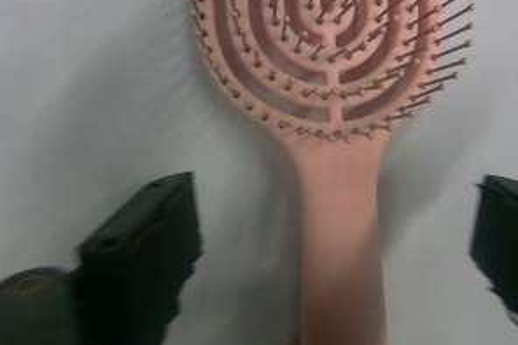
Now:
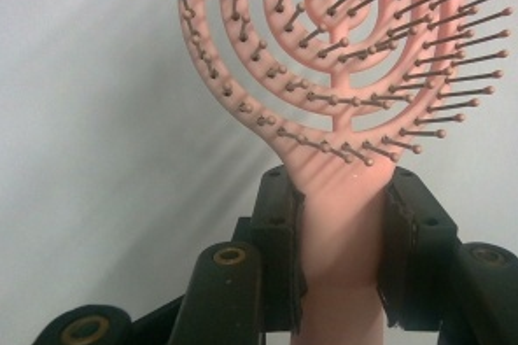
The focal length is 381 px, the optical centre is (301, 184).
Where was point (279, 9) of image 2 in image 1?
moved
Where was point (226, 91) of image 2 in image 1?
moved
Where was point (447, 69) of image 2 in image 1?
moved
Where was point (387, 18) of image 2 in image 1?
moved
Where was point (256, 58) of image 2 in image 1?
moved
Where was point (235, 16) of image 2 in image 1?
moved
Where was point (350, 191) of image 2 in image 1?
moved
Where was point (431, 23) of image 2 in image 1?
moved
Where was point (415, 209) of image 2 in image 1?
on the gripper
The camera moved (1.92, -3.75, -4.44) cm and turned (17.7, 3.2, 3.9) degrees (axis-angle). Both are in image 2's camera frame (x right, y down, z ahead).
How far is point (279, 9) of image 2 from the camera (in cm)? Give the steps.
In image 1: it moved, so can't triangulate
Estimated depth: about 7.8 cm
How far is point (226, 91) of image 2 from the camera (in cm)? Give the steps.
In image 1: it moved, so can't triangulate
Estimated depth: about 8.2 cm
